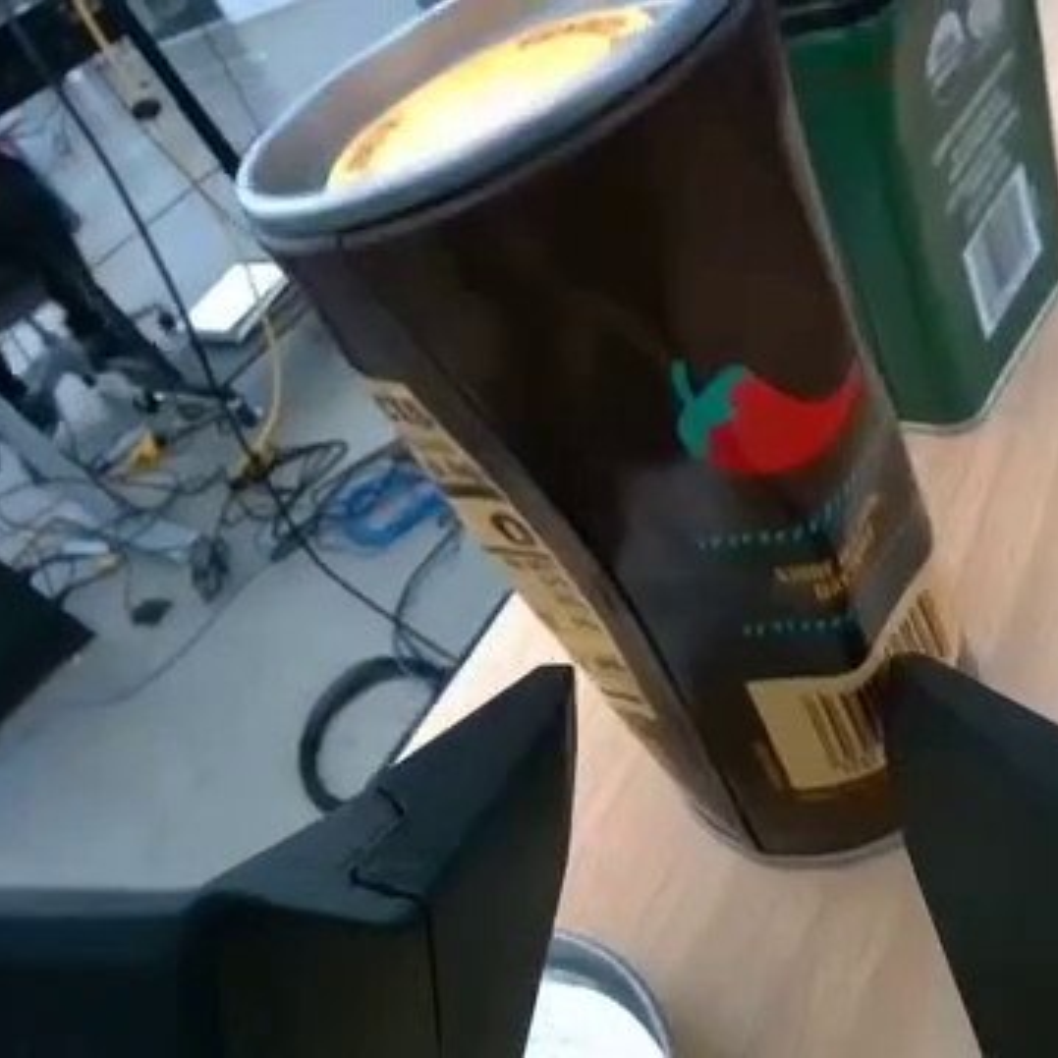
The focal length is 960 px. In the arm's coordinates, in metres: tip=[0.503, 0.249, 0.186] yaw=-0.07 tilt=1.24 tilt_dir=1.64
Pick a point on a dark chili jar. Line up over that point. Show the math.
Dark chili jar: pixel (679, 440)
Where the gripper would land: (743, 703)
Error right in the image ≈ 0.006 m, after correcting for the viewing angle (in raw pixels, the point is left of the landing spot)
Error up in the image ≈ -0.002 m
Image right, in the arm's axes = (cos(yaw), sin(yaw)) = (cos(-0.07), sin(-0.07)) = (0.998, -0.070)
Image up, in the arm's axes = (-sin(yaw), cos(yaw)) = (0.070, 0.998)
Move = error right * image right + error up * image up = 0.006 * (0.998, -0.070) + (-0.002) * (0.070, 0.998) = (0.006, -0.002) m
Target = tip + move = (0.503, 0.249) + (0.006, -0.002) = (0.509, 0.247) m
Length of the move = sqrt(0.006^2 + (-0.002)^2) = 0.006 m
Lined up already (within 0.02 m)? 0.006 < 0.02, so yes
